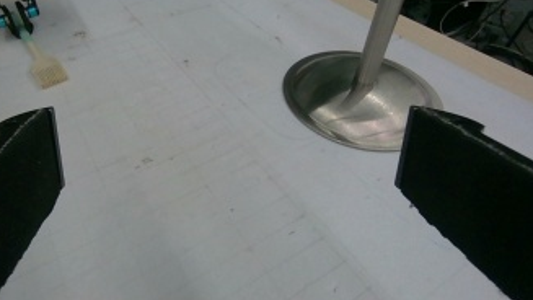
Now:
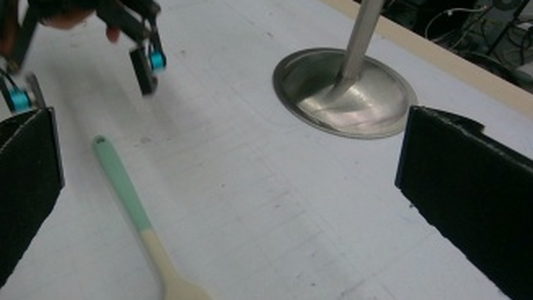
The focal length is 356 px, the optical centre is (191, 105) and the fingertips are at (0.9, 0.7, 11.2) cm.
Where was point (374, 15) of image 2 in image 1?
[393, 15]
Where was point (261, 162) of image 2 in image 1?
[273, 181]
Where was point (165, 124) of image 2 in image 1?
[167, 142]
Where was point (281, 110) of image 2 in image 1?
[292, 121]
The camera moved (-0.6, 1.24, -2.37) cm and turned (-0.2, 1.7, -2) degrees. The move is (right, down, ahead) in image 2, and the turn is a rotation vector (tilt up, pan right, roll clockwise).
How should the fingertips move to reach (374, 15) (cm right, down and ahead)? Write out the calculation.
Same point in image 1: (393, 15)
Lens distortion: small
Without the rotation = (393, 15) rotated by (0.2, -1.7, 2) degrees = (382, 22)
Parallax in x = 382 − 374 = 8 px, too small to triangulate
Depth ≈ 31.2 cm
Right of the camera ≈ 16.2 cm
Down from the camera ≈ -7.9 cm
From the fingertips = (right, down, depth) − fingertips = (16.2, -7.9, 31.2) − (0.9, 0.7, 11.2) = (15.3, -8.6, 20.0) cm
Is that point where the fingertips would close? no
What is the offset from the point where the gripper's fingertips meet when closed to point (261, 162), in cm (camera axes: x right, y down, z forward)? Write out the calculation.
Same point in image 1: (273, 181)
Lens distortion: small
Without the rotation = (273, 181) rotated by (0.2, -1.7, 2) degrees = (259, 182)
Parallax in y = 182 − 162 = 20 px
Pixels from centre = 182 − 105 = 77 px
Depth = (focal length × move down − pixels from centre × move ahead) / parallax = (356 × 1.24 − 77 × (-2.37)) / 20 = (441.44 − (-182.49)) / 20 = 623.93 / 20 = 31.2 cm
Right of the camera = (x − centre x) × depth / focal length = (261 − 191) × 31.2 / 356 = 6.1 cm
Down from the camera = (y − centre y) × depth / focal length = (162 − 105) × 31.2 / 356 = 5.0 cm
From the fingertips = (right, down, depth) − fingertips = (6.1, 5.0, 31.2) − (0.9, 0.7, 11.2) = (5.2, 4.3, 20.0) cm
Is that point where the fingertips would close? no
